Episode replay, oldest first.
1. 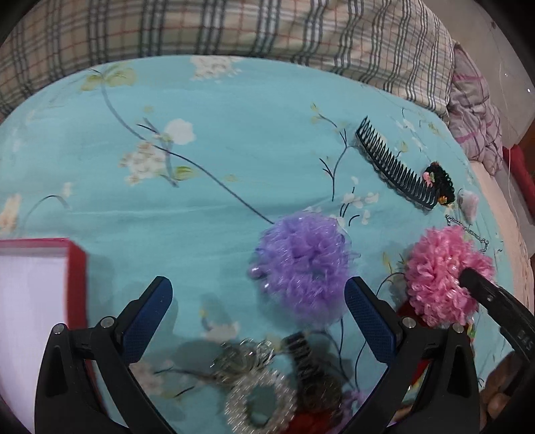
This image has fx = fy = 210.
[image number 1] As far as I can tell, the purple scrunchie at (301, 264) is 4.9 inches from the camera.
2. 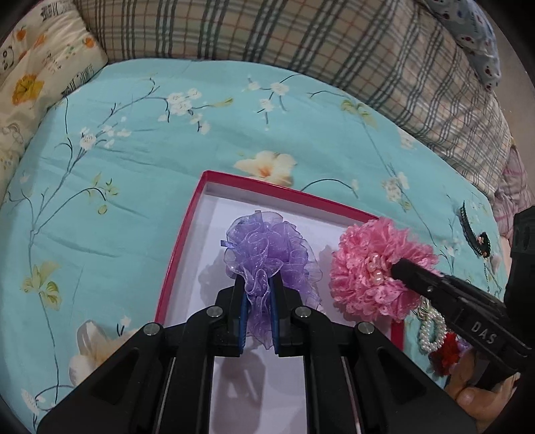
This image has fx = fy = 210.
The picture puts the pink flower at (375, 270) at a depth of 5.4 inches.
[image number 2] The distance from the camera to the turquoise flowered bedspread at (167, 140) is 7.8 inches.
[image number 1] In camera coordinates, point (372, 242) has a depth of 6.3 inches.
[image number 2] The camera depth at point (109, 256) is 5.6 inches.
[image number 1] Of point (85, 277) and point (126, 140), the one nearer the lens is point (85, 277).
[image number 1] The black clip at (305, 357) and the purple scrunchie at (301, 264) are 2.7 inches apart.
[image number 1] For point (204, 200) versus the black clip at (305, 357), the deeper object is point (204, 200).
